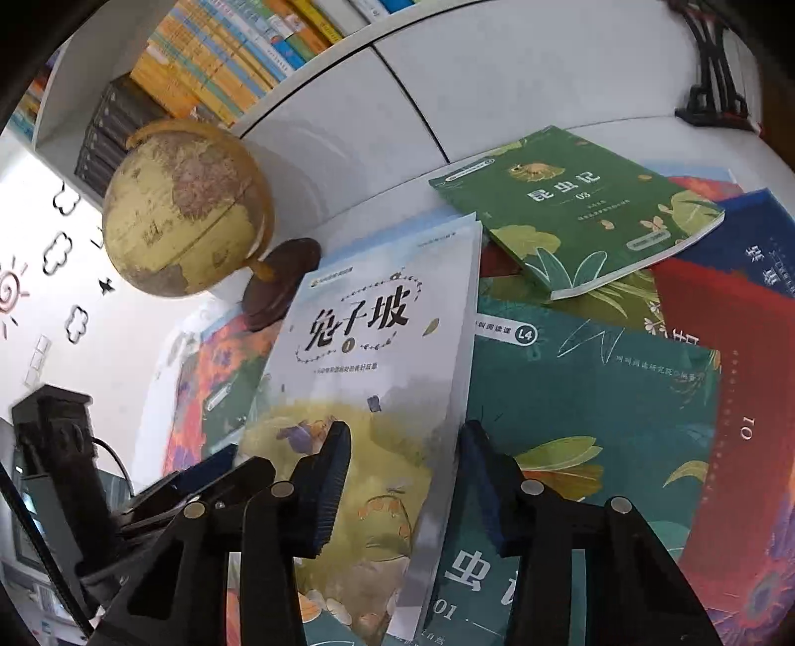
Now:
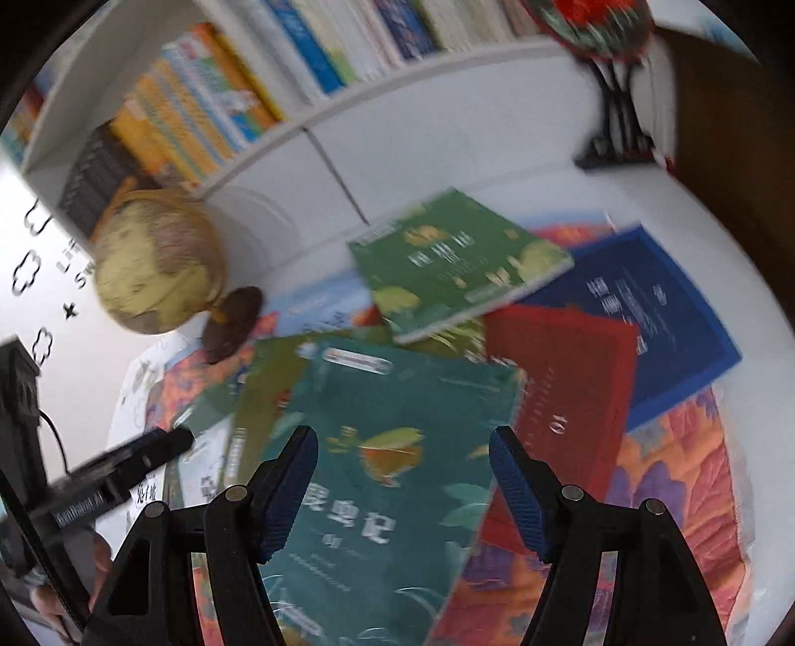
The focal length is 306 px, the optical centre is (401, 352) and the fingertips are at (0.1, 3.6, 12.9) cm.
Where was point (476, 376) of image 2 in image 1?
[663, 357]
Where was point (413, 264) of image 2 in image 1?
[533, 200]
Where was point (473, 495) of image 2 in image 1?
[672, 536]
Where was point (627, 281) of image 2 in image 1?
[778, 252]
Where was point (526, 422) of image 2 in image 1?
[720, 426]
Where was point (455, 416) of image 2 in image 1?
[649, 414]
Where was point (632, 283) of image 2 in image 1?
[782, 255]
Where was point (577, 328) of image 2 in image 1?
[748, 300]
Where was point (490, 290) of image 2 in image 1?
[652, 238]
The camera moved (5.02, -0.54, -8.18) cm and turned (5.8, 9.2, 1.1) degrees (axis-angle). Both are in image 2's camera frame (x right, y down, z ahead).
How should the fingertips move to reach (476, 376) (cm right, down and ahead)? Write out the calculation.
Same point in image 1: (663, 357)
Lens distortion: too large to triangulate
Estimated depth ≈ 19.3 cm
Right of the camera = (x - centre x) * depth / focal length = (476 - 401) * 19.3 / 306 = 4.7 cm
Down from the camera = (y - centre y) * depth / focal length = (376 - 352) * 19.3 / 306 = 1.5 cm
Offset = (right, down, depth) - fingertips = (4.7, 1.5, 19.3) - (0.1, 3.6, 12.9) = (4.6, -2.1, 6.4) cm
Would closing now pinch that exact spot? no
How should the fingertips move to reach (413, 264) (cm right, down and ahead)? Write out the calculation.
Same point in image 1: (533, 200)
Lens distortion: too large to triangulate
Estimated depth ≈ 30.1 cm
Right of the camera ≈ 1.2 cm
Down from the camera ≈ -8.9 cm
Offset = (right, down, depth) - fingertips = (1.2, -8.9, 30.1) - (0.1, 3.6, 12.9) = (1.1, -12.5, 17.2) cm
Would closing now pinch that exact spot? no
